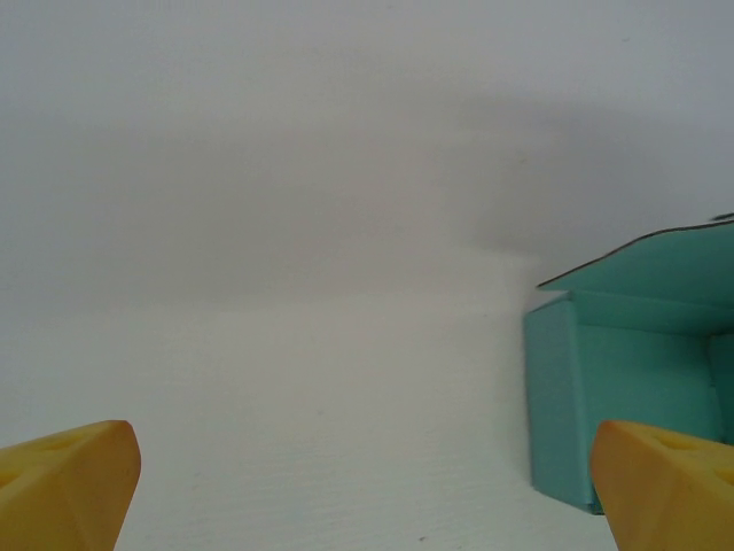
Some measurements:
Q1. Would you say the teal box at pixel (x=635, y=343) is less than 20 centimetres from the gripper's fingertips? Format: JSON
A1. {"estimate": false}

